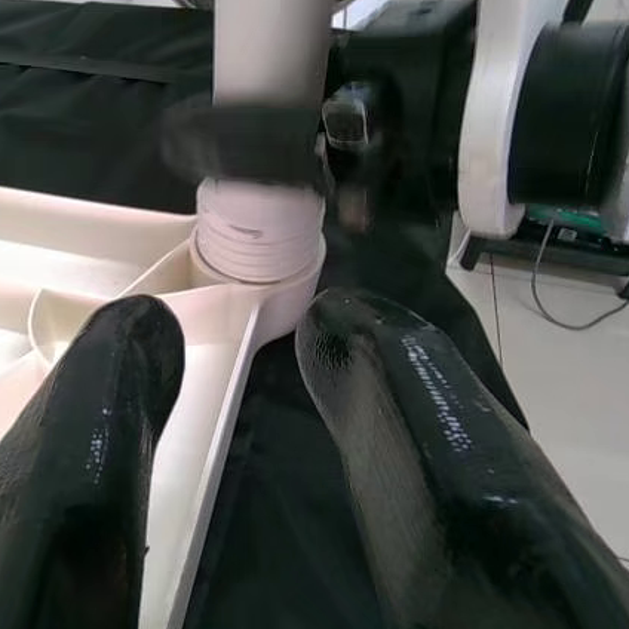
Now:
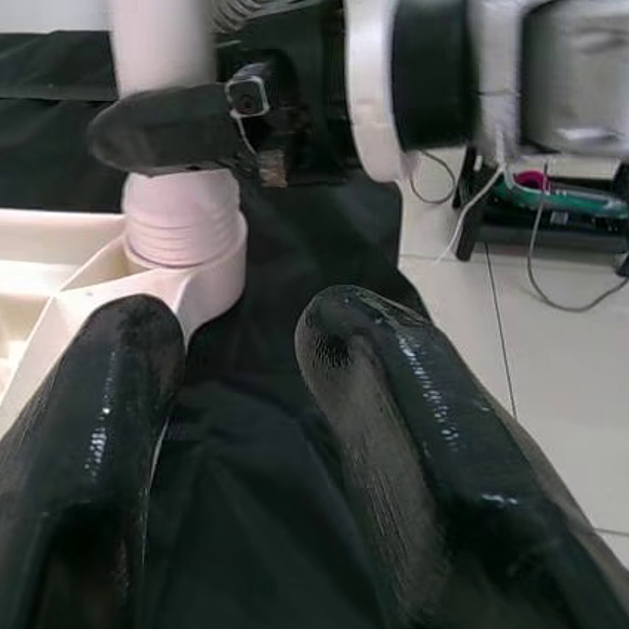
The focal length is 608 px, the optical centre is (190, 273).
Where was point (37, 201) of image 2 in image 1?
[70, 181]
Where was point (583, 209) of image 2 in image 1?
[591, 229]
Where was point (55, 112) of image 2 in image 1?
[89, 86]
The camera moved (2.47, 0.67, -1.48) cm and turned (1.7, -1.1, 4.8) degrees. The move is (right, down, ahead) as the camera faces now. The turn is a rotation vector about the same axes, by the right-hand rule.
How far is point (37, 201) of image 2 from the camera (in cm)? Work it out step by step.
Match in image 1: (70, 181)
Lens distortion: small
Without the rotation = (70, 181) rotated by (-1.7, 1.1, -4.8) degrees = (76, 209)
Shift in x = 76 - 37 = 39 px
Pixels from centre = 76 - 190 = -114 px
Depth = (focal length * move right - pixels from centre * move ahead) / shift = (608 * 2.47 - (-114) * (-1.48)) / 39 = (1501.76 - 168.72) / 39 = 1333.04 / 39 = 34.2 cm
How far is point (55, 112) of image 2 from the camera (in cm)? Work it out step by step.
Match in image 1: (89, 86)
Lens distortion: small
Without the rotation = (89, 86) rotated by (-1.7, 1.1, -4.8) degrees = (87, 115)
Shift in x = 87 - 55 = 32 px
Pixels from centre = 87 - 190 = -103 px
Depth = (focal length * move right - pixels from centre * move ahead) / shift = (608 * 2.47 - (-103) * (-1.48)) / 32 = (1501.76 - 152.44) / 32 = 1349.32 / 32 = 42.2 cm
